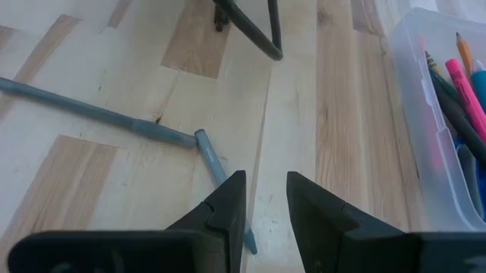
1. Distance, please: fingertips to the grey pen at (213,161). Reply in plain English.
That's about 6.7 cm.
